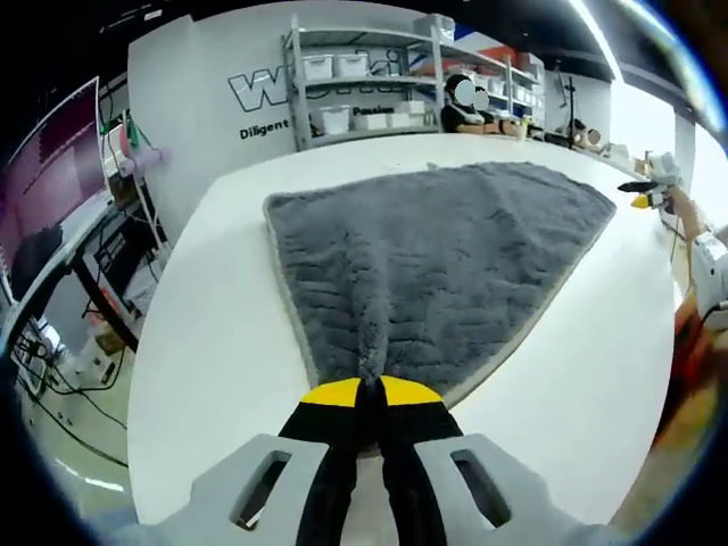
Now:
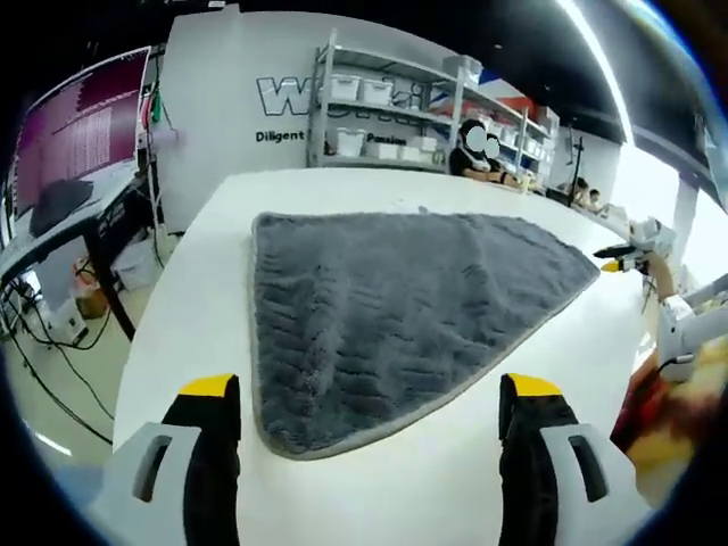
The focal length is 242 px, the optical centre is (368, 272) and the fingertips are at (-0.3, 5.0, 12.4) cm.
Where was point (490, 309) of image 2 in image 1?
[528, 250]
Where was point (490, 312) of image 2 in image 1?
[528, 252]
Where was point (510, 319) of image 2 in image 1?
[549, 258]
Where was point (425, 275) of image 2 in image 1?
[455, 227]
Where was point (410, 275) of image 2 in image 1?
[439, 229]
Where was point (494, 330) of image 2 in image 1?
[537, 270]
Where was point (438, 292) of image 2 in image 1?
[472, 241]
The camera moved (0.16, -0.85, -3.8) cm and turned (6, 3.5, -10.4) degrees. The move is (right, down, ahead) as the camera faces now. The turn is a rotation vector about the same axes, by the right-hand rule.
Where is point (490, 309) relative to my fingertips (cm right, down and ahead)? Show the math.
In image 1: (528, 250)
Lens distortion: too large to triangulate
Depth ≈ 23.4 cm
Right of the camera ≈ 13.2 cm
Down from the camera ≈ 4.0 cm
Offset = (right, down, depth) - fingertips = (13.2, 4.0, 23.4) - (-0.3, 5.0, 12.4) = (13.5, -1.0, 11.0) cm
Between the fingers? no
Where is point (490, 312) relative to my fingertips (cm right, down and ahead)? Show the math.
In image 1: (528, 252)
Lens distortion: too large to triangulate
Depth ≈ 23.1 cm
Right of the camera ≈ 13.1 cm
Down from the camera ≈ 4.2 cm
Offset = (right, down, depth) - fingertips = (13.1, 4.2, 23.1) - (-0.3, 5.0, 12.4) = (13.4, -0.8, 10.7) cm
Between the fingers? no
